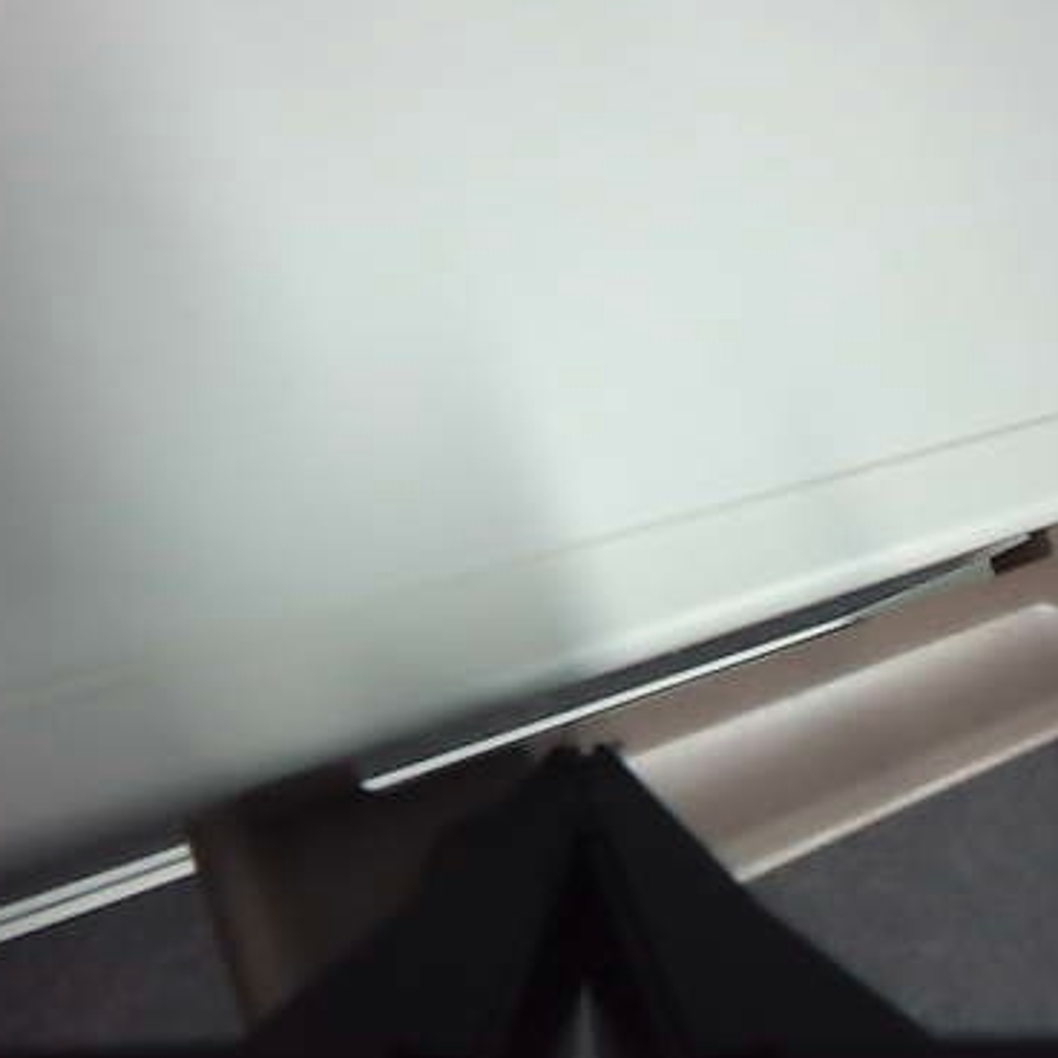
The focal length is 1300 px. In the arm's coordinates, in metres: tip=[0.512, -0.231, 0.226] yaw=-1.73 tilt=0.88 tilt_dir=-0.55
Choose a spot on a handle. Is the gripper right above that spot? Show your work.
Handle: pixel (904, 714)
Going straight down, the gripper lands at: (204, 1017)
Gap right in the image ≈ 0.049 m
Gap up in the image ≈ 0.022 m
Image right, in the arm's axes = (cos(yaw), sin(yaw)) = (cos(-1.73), sin(-1.73)) = (-0.159, -0.987)
Image up, in the arm's axes = (-sin(yaw), cos(yaw)) = (0.987, -0.159)
Move = gap right * image right + gap up * image up = 0.049 * (-0.159, -0.987) + 0.022 * (0.987, -0.159) = (0.014, -0.052) m
Target = tip + move = (0.512, -0.231) + (0.014, -0.052) = (0.526, -0.283) m
Length of the move = sqrt(0.014^2 + (-0.052)^2) = 0.054 m
Lined up (within 0.02 m)? 0.054 >= 0.02, so no
